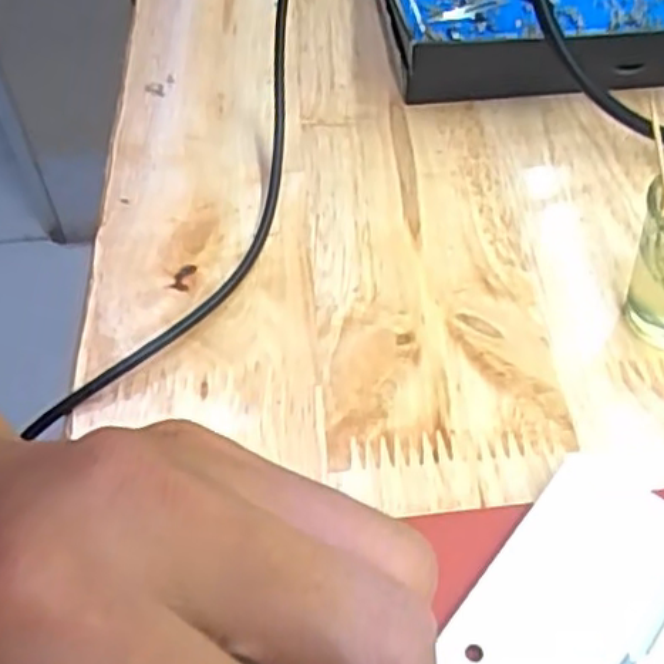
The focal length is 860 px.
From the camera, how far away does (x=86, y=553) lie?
12.5cm

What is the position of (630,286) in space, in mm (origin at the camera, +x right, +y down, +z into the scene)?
(94, -15, 267)

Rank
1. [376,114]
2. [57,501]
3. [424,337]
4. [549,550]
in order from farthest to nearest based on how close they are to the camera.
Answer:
[376,114], [424,337], [549,550], [57,501]

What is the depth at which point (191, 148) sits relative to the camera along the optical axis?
31.5cm

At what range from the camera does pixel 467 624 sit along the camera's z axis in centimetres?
20.5

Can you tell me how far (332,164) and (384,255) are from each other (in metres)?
0.049

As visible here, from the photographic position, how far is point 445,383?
25.6 centimetres

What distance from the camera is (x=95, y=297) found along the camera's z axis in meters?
0.277

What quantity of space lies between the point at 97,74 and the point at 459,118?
758 mm

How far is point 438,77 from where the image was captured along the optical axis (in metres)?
0.317

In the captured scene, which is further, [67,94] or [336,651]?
[67,94]

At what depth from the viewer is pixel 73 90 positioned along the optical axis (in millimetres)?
1006

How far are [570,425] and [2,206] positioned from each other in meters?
1.144

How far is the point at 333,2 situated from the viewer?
1.241 feet

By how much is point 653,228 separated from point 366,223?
0.098m

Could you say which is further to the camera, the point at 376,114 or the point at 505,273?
the point at 376,114

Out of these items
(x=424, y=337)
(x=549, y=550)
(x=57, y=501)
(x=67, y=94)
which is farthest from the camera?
(x=67, y=94)

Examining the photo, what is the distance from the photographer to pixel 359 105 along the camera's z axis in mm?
332

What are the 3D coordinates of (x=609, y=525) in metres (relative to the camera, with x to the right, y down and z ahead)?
(0.069, 0.047, 0.218)

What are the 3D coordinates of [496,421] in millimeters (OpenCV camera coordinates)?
(47, 25, 247)

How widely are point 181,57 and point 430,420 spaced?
19.7 cm

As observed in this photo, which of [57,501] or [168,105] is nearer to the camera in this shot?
[57,501]

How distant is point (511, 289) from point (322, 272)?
0.202ft
